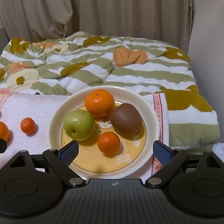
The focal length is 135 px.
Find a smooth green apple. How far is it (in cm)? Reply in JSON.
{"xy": [79, 125], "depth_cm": 21.1}
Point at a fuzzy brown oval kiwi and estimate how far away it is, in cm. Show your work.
Location: (125, 119)
Edge pixels: (118, 106), (135, 135)
Span in pixels = √((135 - 118)² + (135 - 106)²) = 34 px
Physical span ≈ 6.0 cm
Depth = focal length × physical span / span in pixels = 135 × 6.0 / 34 = 23.8 cm
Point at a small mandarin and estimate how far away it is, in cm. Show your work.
Location: (108, 142)
Edge pixels: (97, 144), (120, 142)
Span in pixels = √((120 - 97)² + (144 - 142)²) = 23 px
Physical span ≈ 3.7 cm
Depth = focal length × physical span / span in pixels = 135 × 3.7 / 23 = 21.7 cm
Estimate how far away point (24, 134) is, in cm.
25.8
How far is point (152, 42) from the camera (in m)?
1.016
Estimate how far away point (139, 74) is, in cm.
70.9
